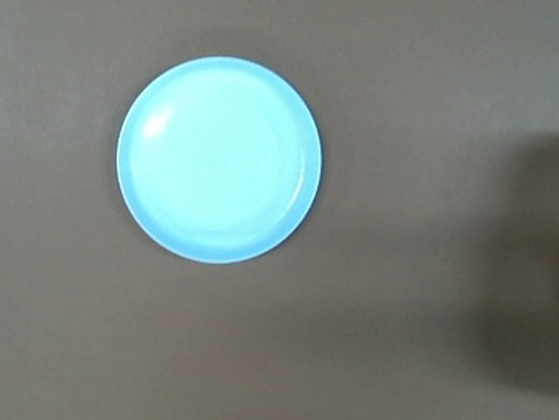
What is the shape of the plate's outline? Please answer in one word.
Round
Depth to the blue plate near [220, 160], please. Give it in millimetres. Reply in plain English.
571 mm, roughly.
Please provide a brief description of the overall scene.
A light blue circular plate with a glossy finish rests on a plain, dark grey-brown surface. A blurred dark area, which may be a shadow, is visible along the right side of the image. No other distinct objects are apparent.
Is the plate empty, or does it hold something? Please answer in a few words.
The plate is empty.
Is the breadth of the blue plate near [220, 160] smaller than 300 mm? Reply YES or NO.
YES.
